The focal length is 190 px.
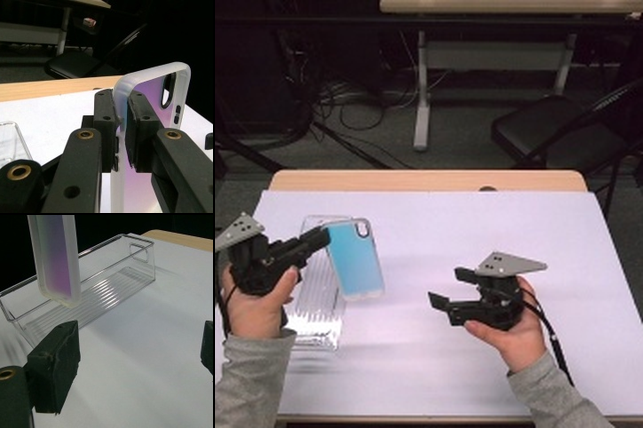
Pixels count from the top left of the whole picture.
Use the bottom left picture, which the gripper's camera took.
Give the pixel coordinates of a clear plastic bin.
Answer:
(82,285)

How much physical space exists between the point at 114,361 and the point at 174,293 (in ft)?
0.53

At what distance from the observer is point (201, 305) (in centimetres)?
28.4

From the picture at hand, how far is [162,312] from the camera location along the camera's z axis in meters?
0.30

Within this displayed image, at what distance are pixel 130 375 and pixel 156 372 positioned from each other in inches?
1.21

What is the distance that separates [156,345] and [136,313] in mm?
74

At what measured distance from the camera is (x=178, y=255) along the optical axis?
1.357 feet

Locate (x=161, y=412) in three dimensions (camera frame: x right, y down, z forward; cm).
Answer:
(5.6, 9.2, 19.0)

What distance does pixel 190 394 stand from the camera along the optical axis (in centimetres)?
19.4

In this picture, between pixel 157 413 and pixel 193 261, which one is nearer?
pixel 157 413

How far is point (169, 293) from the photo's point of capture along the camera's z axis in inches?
12.77

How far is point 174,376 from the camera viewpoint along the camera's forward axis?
0.701 ft

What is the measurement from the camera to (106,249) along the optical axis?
0.41 m

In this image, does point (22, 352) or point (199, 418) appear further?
point (22, 352)

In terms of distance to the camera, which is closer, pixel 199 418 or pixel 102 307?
pixel 199 418

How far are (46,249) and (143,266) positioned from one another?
0.22 meters

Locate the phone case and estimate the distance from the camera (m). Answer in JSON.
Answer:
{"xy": [55, 255], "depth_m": 0.193}

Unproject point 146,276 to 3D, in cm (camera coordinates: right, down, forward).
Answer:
(8.1, -8.9, 37.8)

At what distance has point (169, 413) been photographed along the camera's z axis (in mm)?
187
